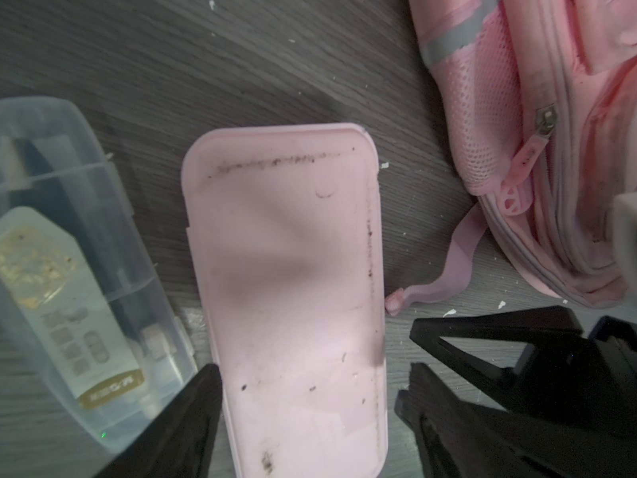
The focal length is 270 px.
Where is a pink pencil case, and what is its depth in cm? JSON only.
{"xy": [282, 190], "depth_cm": 10.9}
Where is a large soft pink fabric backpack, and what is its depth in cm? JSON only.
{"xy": [558, 77], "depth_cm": 14.7}
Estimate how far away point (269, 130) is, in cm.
10.5
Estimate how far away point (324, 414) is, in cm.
13.6
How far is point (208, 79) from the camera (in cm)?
11.6
